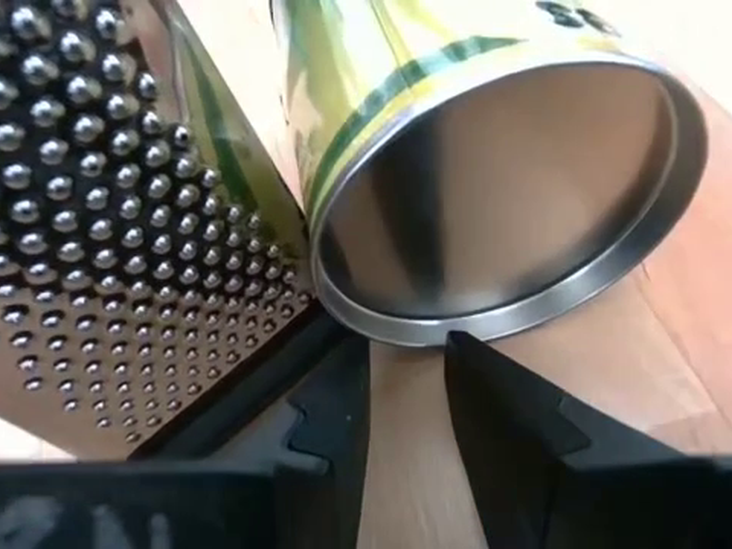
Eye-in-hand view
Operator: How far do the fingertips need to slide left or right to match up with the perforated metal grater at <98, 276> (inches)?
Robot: Looks like 2.0 inches to the left.
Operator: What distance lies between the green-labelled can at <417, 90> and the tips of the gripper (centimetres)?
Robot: I estimate 6.0 centimetres.
